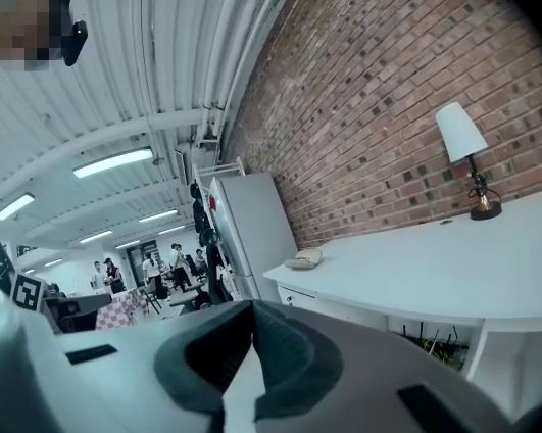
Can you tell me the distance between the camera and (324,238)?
3.834ft

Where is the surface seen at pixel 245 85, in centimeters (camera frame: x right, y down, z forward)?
(-24.6, -148.9, 144.1)

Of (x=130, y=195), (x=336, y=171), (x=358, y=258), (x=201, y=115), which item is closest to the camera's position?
(x=358, y=258)

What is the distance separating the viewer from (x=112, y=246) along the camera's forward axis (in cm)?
268.2

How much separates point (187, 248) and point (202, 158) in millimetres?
2240

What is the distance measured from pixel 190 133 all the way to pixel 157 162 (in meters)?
0.72

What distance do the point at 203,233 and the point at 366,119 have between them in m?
1.41

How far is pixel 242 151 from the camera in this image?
6.353ft

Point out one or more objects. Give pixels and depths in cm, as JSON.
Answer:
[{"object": "case", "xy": [306, 260], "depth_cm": 62.1}]

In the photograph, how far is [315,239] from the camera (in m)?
1.24

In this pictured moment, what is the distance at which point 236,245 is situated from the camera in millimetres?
1124

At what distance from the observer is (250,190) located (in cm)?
129.6

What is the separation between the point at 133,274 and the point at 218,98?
4215 millimetres

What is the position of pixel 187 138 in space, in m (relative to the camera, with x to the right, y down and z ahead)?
(-1.356, -1.328, 2.197)

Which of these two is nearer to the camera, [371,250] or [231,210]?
[371,250]

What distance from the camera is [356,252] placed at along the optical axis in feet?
2.10

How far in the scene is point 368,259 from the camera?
51.3 centimetres

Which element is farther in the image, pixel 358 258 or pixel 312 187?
pixel 312 187
